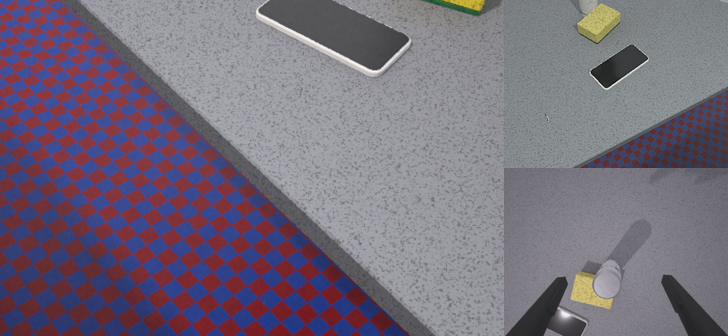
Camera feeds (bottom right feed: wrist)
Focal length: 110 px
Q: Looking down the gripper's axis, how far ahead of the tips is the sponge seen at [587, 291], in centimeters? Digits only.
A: 10.6
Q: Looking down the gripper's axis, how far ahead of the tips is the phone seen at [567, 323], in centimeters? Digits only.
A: 8.0
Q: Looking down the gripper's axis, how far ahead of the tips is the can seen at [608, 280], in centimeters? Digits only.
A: 5.4
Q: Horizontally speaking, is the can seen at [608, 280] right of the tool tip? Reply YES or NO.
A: NO
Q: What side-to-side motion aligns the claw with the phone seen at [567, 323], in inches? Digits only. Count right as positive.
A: -5.6
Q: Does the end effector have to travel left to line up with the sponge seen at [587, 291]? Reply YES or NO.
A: YES
